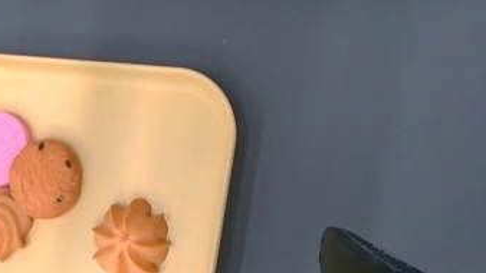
Width of the brown round cookie at (x=45, y=177) please. The brown round cookie at (x=45, y=177): about 41 mm.
Guess how far the brown round cookie at (x=45, y=177) is from the lens. It's 306 mm away.
